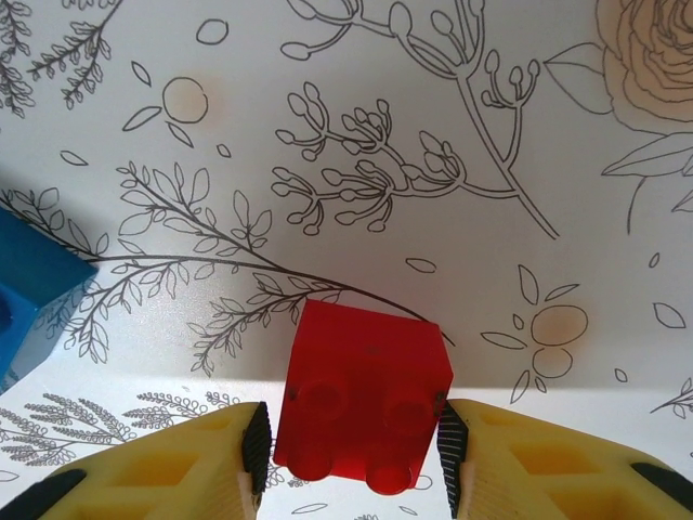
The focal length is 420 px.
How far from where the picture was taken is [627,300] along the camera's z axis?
94 millimetres

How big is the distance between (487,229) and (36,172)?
0.319ft

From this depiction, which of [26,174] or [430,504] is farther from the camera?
[430,504]

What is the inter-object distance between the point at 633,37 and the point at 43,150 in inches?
4.63

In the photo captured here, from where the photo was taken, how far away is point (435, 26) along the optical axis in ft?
0.251

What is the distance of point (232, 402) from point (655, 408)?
0.107 metres

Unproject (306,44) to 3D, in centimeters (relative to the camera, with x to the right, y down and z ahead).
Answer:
(-0.8, -4.0, 7.9)

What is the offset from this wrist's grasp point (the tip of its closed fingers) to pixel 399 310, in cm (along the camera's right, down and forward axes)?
(1.0, -2.4, 0.4)

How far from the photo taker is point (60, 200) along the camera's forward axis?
0.300ft

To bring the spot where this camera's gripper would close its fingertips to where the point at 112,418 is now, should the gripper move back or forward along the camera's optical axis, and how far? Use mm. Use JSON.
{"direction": "forward", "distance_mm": 19}

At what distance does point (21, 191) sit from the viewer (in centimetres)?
9.1

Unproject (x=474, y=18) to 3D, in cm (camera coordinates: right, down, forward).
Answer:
(2.3, -4.4, 7.6)

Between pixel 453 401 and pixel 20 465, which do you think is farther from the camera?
pixel 20 465

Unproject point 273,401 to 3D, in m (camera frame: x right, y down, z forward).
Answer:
(-0.020, 0.036, 0.108)

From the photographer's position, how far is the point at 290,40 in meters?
0.078

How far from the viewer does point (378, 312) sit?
9.8 cm

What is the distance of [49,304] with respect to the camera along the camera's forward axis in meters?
0.083

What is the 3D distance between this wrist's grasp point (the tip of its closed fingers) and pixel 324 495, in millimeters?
41

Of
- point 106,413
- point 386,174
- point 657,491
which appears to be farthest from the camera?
point 106,413

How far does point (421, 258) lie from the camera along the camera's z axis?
0.304 feet

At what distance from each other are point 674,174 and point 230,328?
0.101 m

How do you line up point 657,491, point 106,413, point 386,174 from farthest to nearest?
point 106,413 > point 386,174 > point 657,491

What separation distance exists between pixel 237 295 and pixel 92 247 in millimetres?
34

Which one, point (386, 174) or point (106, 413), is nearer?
point (386, 174)

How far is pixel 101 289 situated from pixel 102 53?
5.1 centimetres

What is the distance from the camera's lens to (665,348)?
0.098 metres

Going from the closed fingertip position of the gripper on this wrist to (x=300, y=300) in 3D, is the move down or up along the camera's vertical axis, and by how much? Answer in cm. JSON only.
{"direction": "up", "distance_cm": 2.6}
